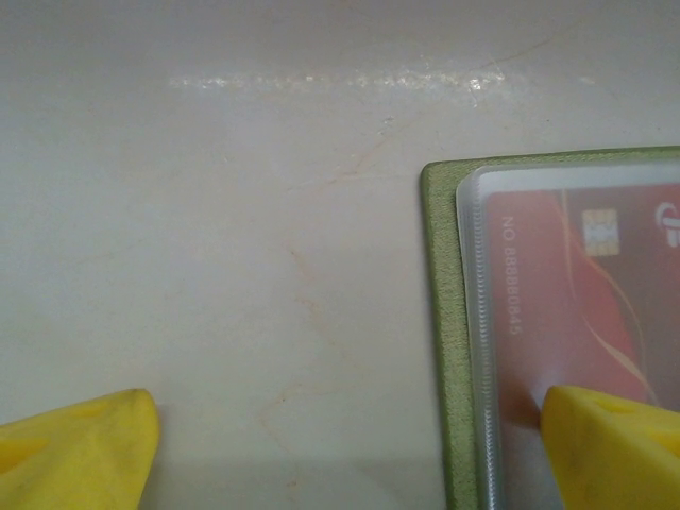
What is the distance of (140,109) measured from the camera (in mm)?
107

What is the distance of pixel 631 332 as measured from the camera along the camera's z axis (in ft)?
0.315

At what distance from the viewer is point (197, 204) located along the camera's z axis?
10.6cm

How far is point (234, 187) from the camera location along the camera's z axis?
0.107 meters

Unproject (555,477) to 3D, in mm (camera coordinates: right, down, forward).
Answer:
(49, 51, 95)

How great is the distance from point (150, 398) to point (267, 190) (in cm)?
5.6

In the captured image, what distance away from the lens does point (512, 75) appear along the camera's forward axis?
112mm

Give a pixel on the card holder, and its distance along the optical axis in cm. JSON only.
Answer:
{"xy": [436, 319], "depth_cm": 10.5}

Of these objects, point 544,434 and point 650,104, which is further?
point 650,104

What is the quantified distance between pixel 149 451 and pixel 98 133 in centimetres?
7.9

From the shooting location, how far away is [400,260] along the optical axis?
0.350 feet

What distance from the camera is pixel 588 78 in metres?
0.113

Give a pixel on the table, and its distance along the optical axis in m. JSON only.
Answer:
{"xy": [213, 211], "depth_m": 0.106}

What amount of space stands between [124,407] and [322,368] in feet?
0.144

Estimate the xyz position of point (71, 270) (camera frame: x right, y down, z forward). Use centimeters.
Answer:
(-6.7, 0.4, 10.3)

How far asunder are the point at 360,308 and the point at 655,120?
3.75 inches

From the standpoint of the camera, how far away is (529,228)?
0.322ft

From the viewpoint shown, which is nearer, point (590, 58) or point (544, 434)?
point (544, 434)
